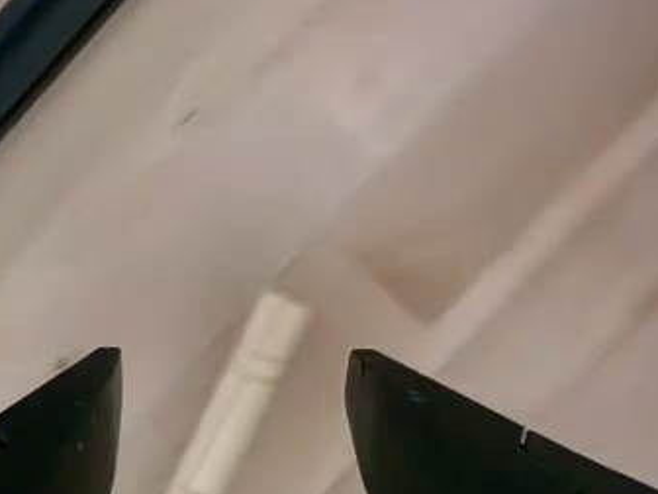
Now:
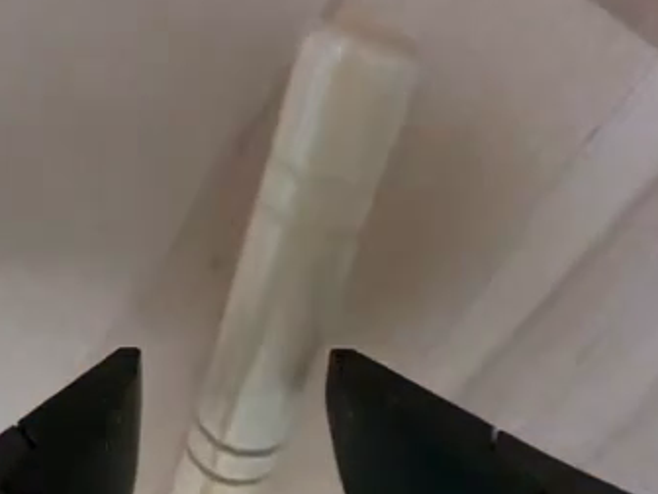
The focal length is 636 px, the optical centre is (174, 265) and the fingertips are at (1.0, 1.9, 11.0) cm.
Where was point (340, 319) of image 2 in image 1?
[262, 436]
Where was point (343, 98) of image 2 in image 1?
[275, 320]
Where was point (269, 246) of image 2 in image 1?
[230, 384]
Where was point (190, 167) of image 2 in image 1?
[193, 343]
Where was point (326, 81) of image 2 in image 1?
[266, 314]
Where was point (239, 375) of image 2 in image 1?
[204, 453]
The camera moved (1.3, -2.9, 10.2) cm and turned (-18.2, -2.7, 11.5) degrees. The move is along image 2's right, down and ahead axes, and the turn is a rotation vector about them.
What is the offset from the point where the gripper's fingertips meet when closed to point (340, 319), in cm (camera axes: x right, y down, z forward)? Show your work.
In image 1: (262, 436)
Lens distortion: small
With the camera's turn undone = (262, 436) rotated by (18.2, 2.7, -11.5) degrees = (302, 208)
Shift in y = 208 - 319 = -111 px
Pixels from centre = 208 - 265 = -57 px
Depth = (focal length * move down - pixels from centre * move ahead) / shift = (636 * (-2.9) - (-57) * 10.2) / (-111) = (-1844.4 - (-581.4)) / (-111) = -1263 / (-111) = 11.4 cm
Right of the camera = (x - centre x) * depth / focal length = (340 - 174) * 11.4 / 636 = 3.0 cm
Down from the camera = (y - centre y) * depth / focal length = (319 - 265) * 11.4 / 636 = 1.0 cm
Offset = (right, down, depth) - fingertips = (3.0, 1.0, 11.4) - (1.0, 1.9, 11.0) = (2.0, -0.9, 0.4) cm
Between the fingers? maybe
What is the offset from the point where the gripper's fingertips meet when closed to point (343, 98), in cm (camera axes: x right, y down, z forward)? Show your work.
In image 1: (275, 320)
Lens distortion: small
With the camera's turn undone = (275, 320) rotated by (18.2, 2.7, -11.5) degrees = (298, 90)
Shift in x = 298 - 343 = -45 px
Pixels from centre = 298 - 174 = 124 px
Depth = (focal length * move right - pixels from centre * move ahead) / shift = (636 * 1.3 - 124 * 10.2) / (-45) = (826.8 - 1264.8) / (-45) = -438 / (-45) = 9.7 cm
Right of the camera = (x - centre x) * depth / focal length = (343 - 174) * 9.7 / 636 = 2.6 cm
Down from the camera = (y - centre y) * depth / focal length = (98 - 265) * 9.7 / 636 = -2.5 cm
Offset = (right, down, depth) - fingertips = (2.6, -2.5, 9.7) - (1.0, 1.9, 11.0) = (1.6, -4.4, -1.3) cm
Between the fingers? no
